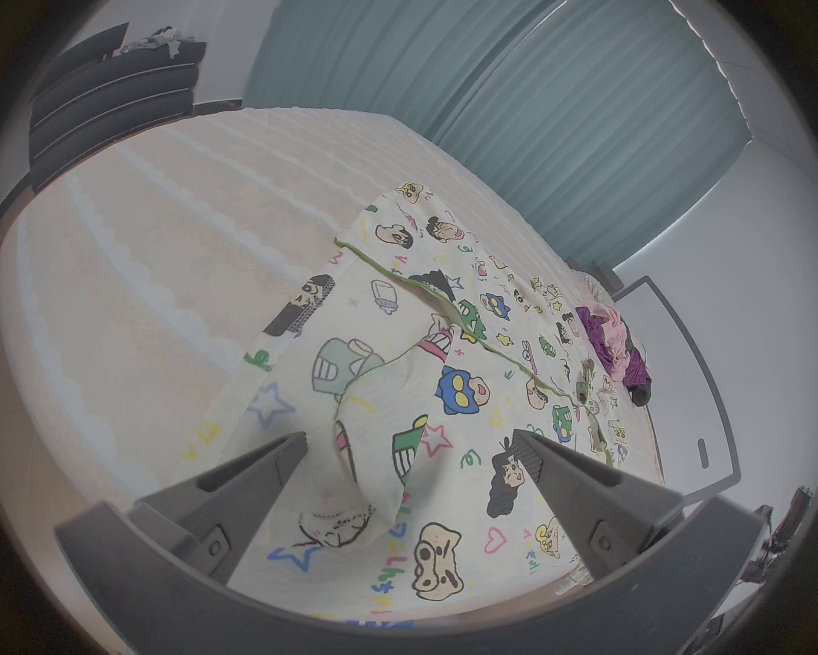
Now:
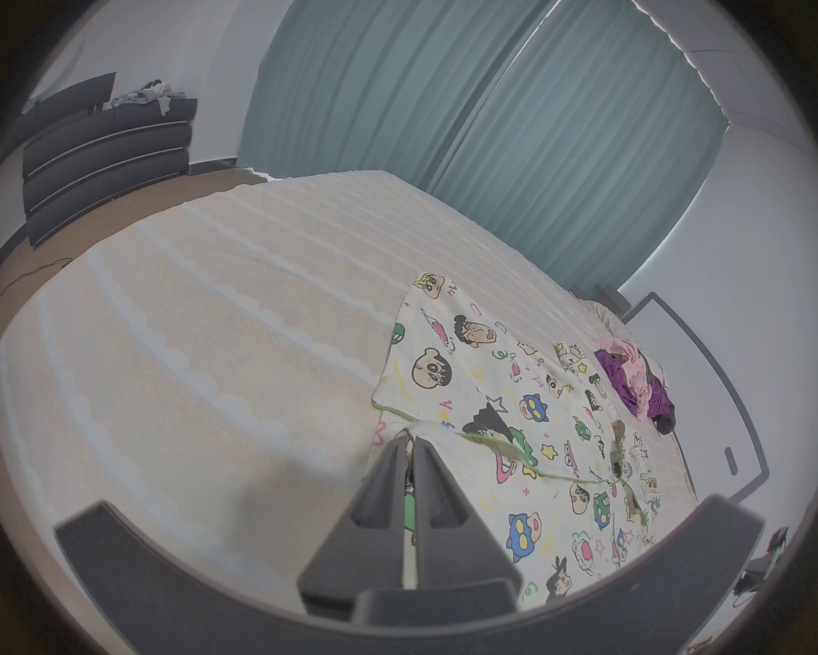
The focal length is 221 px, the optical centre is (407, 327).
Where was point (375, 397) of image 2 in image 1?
[338, 236]
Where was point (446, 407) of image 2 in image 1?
[400, 260]
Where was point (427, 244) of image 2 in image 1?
[418, 172]
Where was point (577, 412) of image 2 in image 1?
[545, 333]
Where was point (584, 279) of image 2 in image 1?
[581, 253]
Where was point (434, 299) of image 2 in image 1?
[412, 203]
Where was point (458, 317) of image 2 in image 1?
[431, 219]
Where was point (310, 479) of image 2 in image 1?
[267, 270]
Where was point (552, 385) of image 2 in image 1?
[520, 299]
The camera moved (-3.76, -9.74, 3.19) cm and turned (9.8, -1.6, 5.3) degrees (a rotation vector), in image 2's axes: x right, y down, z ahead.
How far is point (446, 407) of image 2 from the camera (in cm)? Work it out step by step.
Same point in image 1: (400, 260)
Lens distortion: small
Without the rotation = (400, 260) rotated by (-9.8, 1.6, -5.3) degrees = (402, 300)
Shift in y = 300 - 407 = -107 px
Pixels from centre = 300 - 327 = -27 px
Depth = (focal length · move down - pixels from centre · move ahead) / shift = (221 · (-9.74) - (-27) · 3.19) / (-107) = (-2152.54 - (-86.13)) / (-107) = -2066.41 / (-107) = 19.3 cm
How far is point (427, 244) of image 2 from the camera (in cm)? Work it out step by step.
Same point in image 1: (418, 172)
Lens distortion: too large to triangulate
Estimated depth ≈ 47.8 cm
